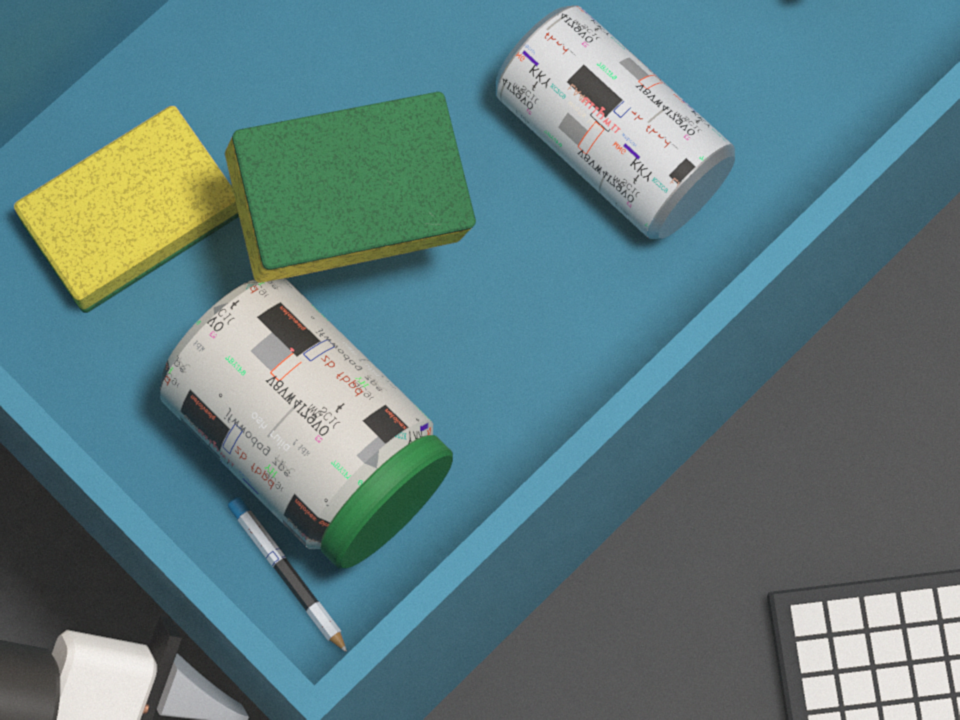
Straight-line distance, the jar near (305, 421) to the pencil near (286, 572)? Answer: 0.10 m
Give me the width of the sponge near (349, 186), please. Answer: 0.08 m
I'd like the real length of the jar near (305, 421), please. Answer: 0.15 m
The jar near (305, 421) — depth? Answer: 1.28 m
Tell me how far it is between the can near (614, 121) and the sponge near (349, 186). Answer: 0.15 m
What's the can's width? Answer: 0.07 m
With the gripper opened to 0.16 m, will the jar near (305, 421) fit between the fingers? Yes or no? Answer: yes
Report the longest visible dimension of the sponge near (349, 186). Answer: 0.12 m
